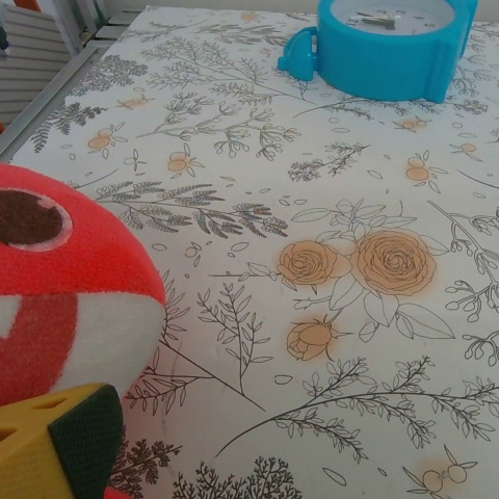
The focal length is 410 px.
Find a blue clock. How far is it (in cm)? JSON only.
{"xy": [379, 49], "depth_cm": 25.9}
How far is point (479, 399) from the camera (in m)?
0.156
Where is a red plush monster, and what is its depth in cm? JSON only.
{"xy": [73, 290], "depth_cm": 10.9}
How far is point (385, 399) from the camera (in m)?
0.156
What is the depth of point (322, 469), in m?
0.142
